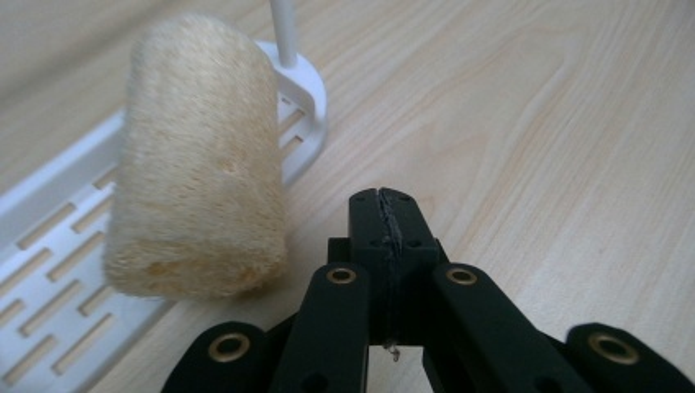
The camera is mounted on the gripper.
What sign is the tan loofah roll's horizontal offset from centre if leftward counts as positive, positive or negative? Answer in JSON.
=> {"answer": "positive"}
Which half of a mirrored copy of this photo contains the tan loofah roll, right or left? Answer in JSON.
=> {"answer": "right"}
